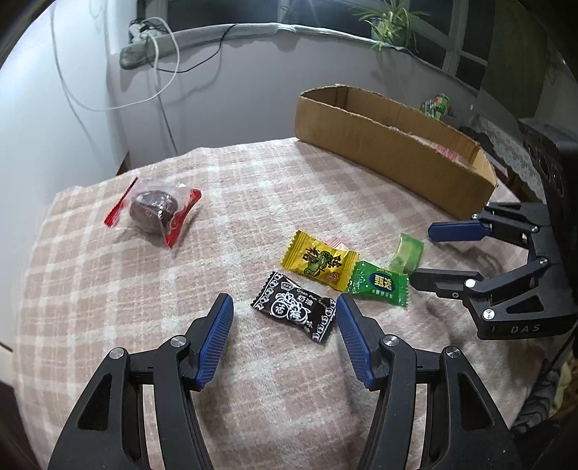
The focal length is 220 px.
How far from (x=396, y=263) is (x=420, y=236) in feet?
0.160

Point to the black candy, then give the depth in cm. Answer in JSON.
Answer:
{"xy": [294, 307], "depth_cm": 12.4}

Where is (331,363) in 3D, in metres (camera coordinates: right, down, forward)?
(0.026, 0.069, 0.110)

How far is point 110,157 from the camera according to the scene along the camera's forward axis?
0.394 metres

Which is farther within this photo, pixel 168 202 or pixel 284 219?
pixel 284 219

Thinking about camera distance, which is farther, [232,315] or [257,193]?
[257,193]

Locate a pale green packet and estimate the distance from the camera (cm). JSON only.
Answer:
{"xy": [406, 253], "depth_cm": 16.1}

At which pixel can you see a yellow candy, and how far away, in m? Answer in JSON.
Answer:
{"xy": [318, 260], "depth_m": 0.142}

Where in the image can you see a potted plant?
[388,21]

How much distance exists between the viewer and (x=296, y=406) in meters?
0.093

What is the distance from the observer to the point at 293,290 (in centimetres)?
13.1

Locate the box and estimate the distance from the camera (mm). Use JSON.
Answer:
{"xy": [382, 152], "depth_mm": 208}

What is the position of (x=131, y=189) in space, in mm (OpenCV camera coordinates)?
(-130, -43, 152)

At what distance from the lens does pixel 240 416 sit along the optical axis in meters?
0.087

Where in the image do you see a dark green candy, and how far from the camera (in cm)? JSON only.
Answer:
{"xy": [380, 284], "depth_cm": 13.8}

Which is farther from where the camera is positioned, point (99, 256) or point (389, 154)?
point (389, 154)

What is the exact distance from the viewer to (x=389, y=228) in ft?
0.595

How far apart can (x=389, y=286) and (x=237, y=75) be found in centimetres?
61.5

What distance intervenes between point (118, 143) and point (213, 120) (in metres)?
0.286

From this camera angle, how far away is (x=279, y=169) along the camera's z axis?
22.4 centimetres

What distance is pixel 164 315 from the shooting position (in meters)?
0.121

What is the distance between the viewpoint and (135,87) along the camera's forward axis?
1.256ft

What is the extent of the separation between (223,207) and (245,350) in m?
0.119
